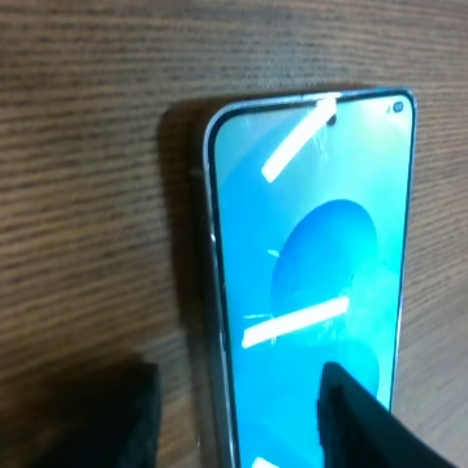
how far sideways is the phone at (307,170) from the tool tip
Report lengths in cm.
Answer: 1.6 right
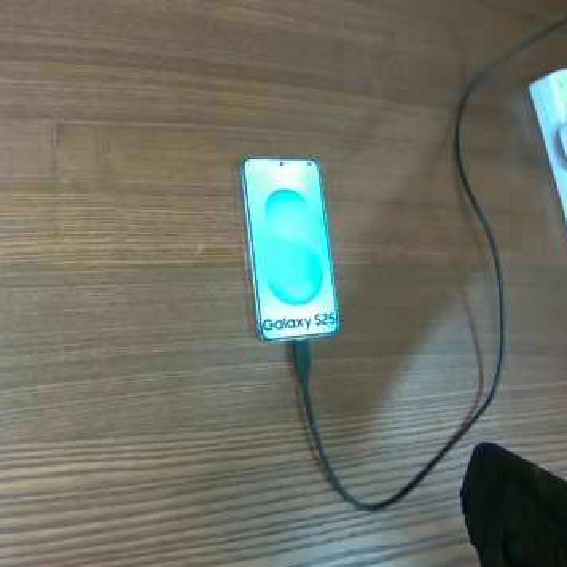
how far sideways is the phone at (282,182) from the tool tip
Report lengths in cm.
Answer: 5.2 right
